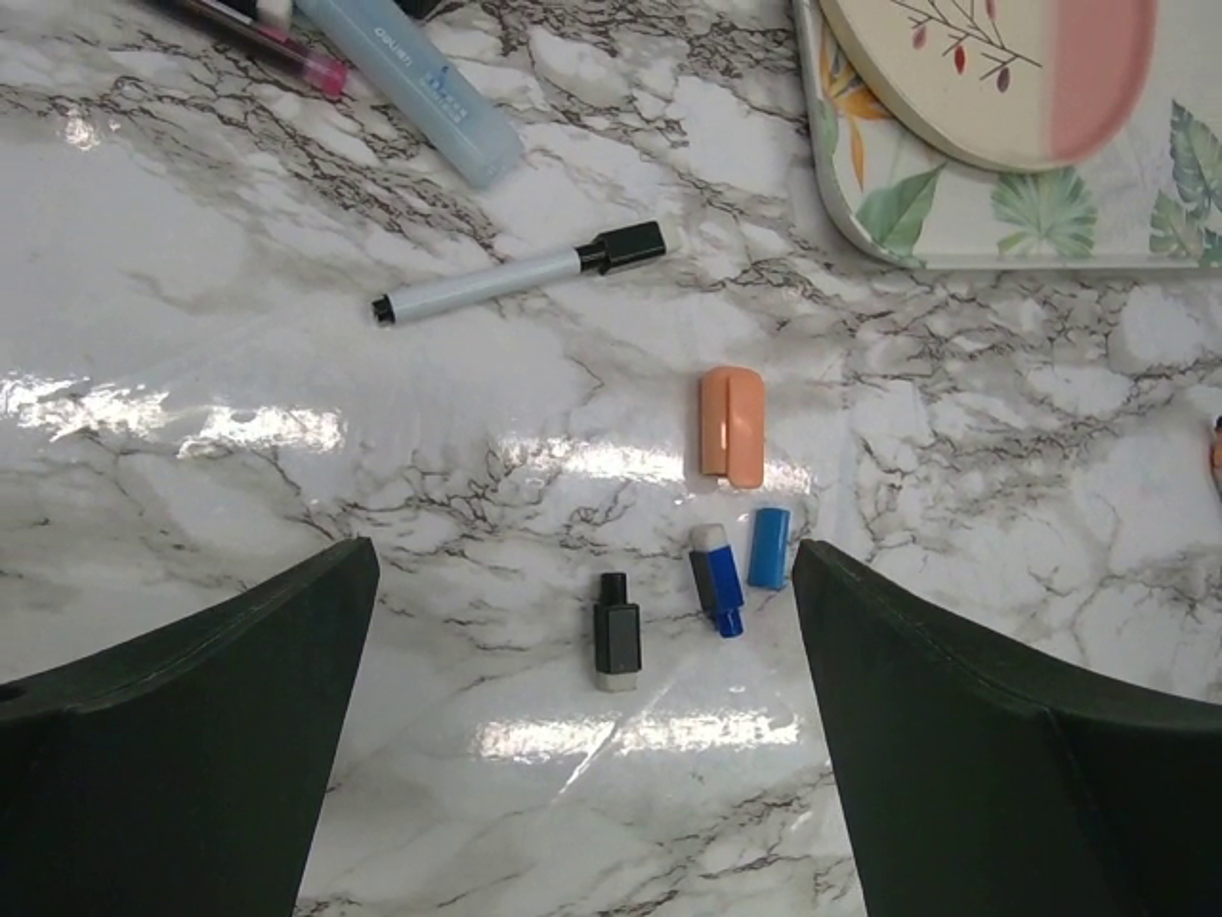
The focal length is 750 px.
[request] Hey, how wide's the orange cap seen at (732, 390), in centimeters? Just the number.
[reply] 2.2
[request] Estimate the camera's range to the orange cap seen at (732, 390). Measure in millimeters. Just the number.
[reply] 269
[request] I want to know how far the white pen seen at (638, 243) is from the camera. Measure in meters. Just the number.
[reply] 0.265
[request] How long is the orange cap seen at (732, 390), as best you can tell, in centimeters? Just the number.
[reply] 4.2
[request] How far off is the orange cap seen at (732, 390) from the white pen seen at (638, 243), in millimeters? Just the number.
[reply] 62
